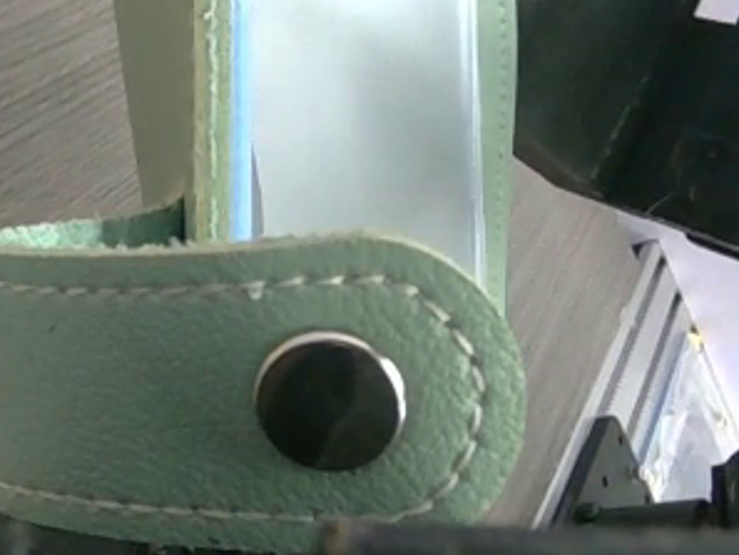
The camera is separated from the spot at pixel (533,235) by 622 mm.
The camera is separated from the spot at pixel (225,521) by 72 mm.
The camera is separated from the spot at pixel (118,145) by 347 mm.
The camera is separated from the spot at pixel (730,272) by 791 mm.
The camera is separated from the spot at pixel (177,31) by 88 mm.
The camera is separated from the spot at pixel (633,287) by 738 mm.
